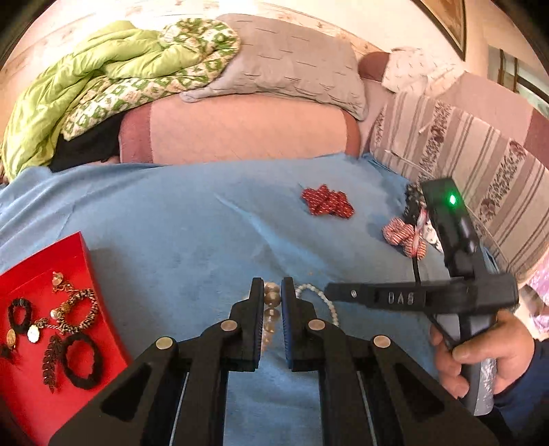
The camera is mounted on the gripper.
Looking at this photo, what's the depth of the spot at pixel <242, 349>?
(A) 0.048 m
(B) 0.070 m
(B)
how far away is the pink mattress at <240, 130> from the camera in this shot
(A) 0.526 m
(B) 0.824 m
(A)
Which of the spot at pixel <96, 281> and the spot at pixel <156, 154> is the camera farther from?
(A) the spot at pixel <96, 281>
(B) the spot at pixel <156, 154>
(B)
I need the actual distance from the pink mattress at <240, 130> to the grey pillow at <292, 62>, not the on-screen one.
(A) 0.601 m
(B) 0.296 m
(B)
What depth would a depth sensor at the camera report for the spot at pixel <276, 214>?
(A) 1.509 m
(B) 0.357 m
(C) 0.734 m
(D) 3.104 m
(B)
